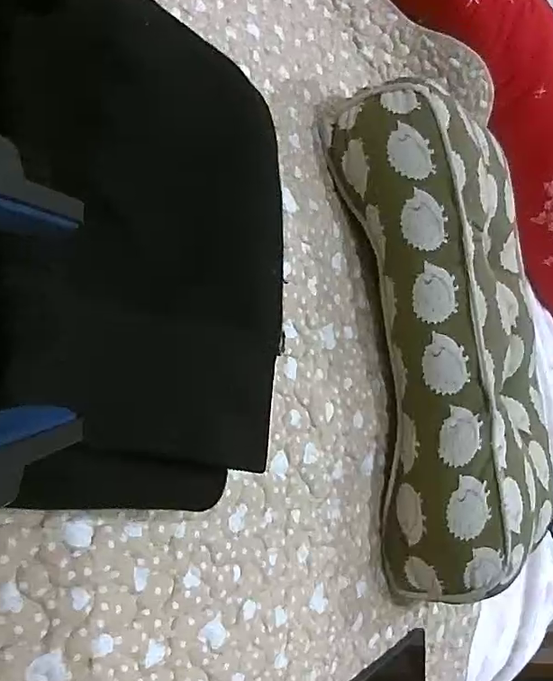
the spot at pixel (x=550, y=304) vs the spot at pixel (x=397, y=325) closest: spot at pixel (x=397, y=325)
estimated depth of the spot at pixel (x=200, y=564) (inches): 9.8
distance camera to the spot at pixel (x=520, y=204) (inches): 31.3
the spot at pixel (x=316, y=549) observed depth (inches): 12.9
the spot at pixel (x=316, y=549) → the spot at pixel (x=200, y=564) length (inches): 4.0
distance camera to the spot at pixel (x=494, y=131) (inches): 25.8
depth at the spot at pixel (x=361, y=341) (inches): 15.8
